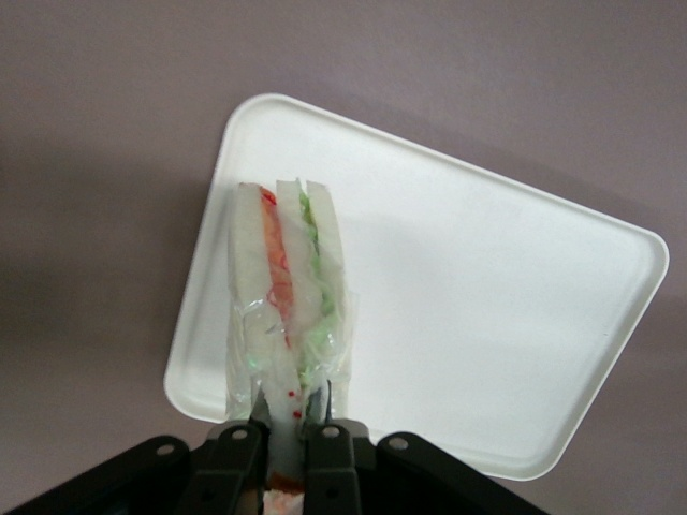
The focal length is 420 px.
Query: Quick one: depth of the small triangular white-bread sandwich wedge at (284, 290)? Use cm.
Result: about 16.1 cm
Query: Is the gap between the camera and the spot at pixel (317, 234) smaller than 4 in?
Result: no
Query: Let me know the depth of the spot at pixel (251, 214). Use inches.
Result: about 7.3 in
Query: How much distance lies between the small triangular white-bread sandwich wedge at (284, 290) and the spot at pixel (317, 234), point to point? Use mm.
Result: about 30 mm
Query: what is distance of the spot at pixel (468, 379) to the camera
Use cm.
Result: about 37.8 cm
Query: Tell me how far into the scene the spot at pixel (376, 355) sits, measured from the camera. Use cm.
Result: about 35.9 cm
